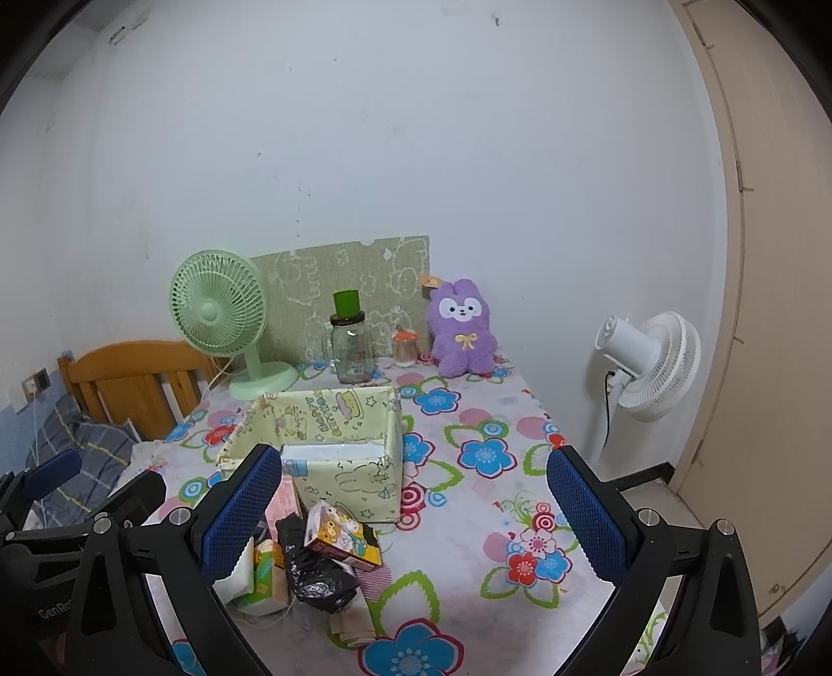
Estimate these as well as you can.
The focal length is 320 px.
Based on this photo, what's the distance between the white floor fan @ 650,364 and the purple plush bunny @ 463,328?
47.4 cm
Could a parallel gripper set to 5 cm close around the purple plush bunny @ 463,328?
no
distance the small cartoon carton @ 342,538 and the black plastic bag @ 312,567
4.1 cm
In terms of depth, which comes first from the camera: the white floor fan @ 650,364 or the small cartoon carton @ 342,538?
the small cartoon carton
